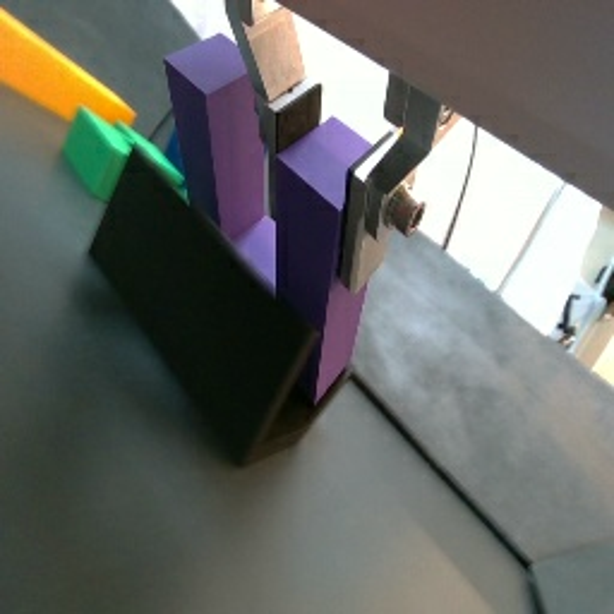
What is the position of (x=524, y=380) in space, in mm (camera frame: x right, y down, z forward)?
(231, 54, 383)

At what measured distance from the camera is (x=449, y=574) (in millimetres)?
200

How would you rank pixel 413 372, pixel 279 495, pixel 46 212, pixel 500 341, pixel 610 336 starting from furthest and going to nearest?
pixel 610 336 > pixel 500 341 > pixel 413 372 > pixel 46 212 > pixel 279 495

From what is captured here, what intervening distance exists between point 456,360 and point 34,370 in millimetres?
367

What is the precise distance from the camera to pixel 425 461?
33.6cm

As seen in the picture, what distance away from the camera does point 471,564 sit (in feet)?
0.750

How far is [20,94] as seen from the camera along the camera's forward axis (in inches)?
12.67

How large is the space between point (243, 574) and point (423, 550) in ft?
0.423

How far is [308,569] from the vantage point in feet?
0.420

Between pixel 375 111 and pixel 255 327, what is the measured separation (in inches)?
22.22

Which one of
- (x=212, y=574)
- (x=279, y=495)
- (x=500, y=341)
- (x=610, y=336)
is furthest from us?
(x=610, y=336)

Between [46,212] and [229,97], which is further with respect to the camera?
[46,212]

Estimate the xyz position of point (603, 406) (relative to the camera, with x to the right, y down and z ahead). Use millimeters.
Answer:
(308, 74, 378)

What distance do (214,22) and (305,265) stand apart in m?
0.767

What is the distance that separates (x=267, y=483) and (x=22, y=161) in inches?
8.04

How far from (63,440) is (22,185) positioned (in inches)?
5.85

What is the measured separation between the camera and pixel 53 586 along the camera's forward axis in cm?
7.4

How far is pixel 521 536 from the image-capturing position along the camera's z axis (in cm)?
30.7

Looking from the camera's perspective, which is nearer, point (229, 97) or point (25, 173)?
point (229, 97)

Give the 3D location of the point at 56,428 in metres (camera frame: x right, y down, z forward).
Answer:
(-0.066, 0.024, 0.101)

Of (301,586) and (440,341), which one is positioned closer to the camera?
(301,586)

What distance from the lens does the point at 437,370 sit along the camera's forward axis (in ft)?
1.240

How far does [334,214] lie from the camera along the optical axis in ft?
0.400
